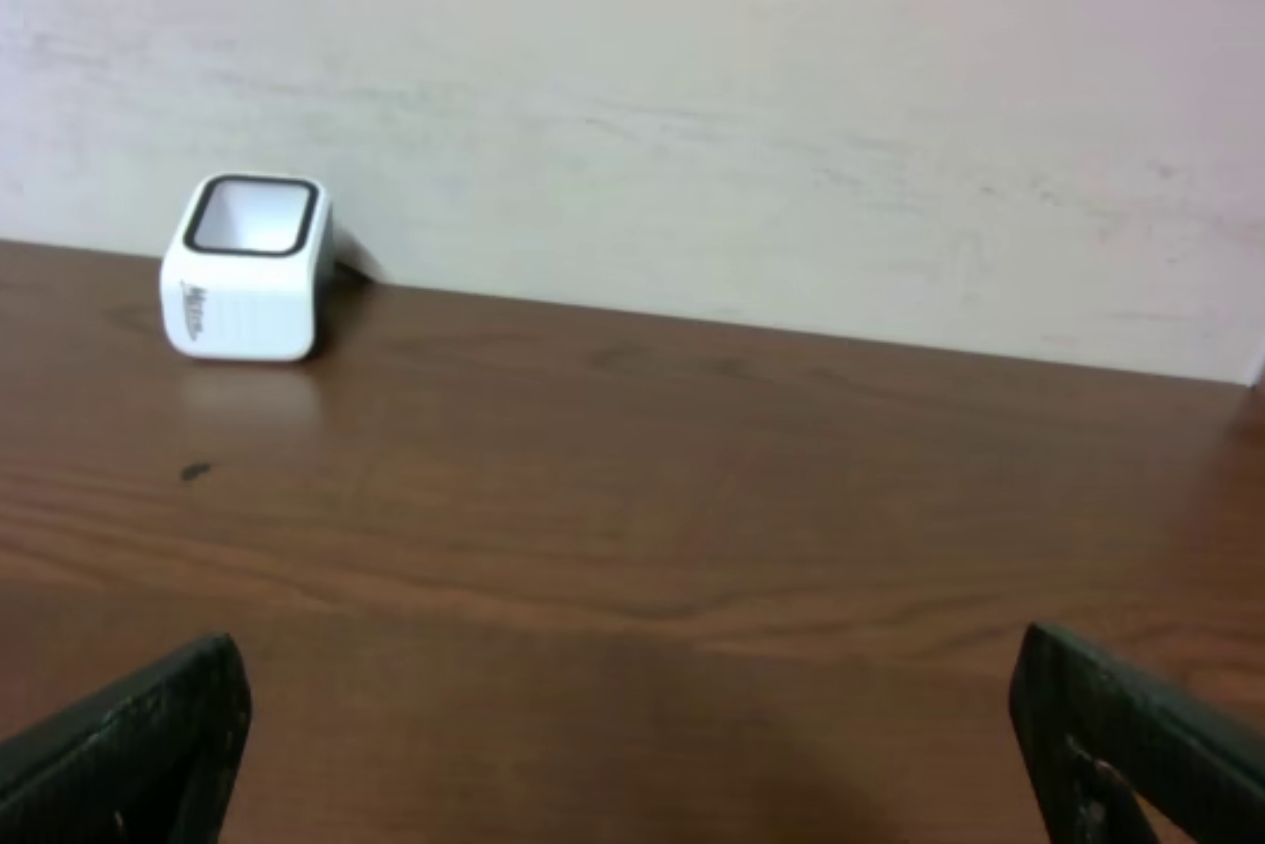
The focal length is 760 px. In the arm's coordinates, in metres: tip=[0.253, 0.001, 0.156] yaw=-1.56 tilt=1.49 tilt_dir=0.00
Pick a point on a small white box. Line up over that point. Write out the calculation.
Small white box: at (251, 259)
Spot straight below the gripper: below the image
Offset right in the image ~ -0.216 m
Offset up in the image ~ 0.376 m
Image right, in the arm's axes = (cos(yaw), sin(yaw)) = (cos(-1.56), sin(-1.56)) = (0.011, -1.000)
Image up, in the arm's axes = (-sin(yaw), cos(yaw)) = (1.000, 0.011)
Move = offset right * image right + offset up * image up = -0.216 * (0.011, -1.000) + 0.376 * (1.000, 0.011) = (0.374, 0.220) m
Goal = tip + move = (0.253, 0.001) + (0.374, 0.220) = (0.627, 0.221) m
Length of the move = sqrt(0.374**2 + 0.220**2) = 0.434 m
Already lined up (within 0.02 m)? 0.434 >= 0.02, so no
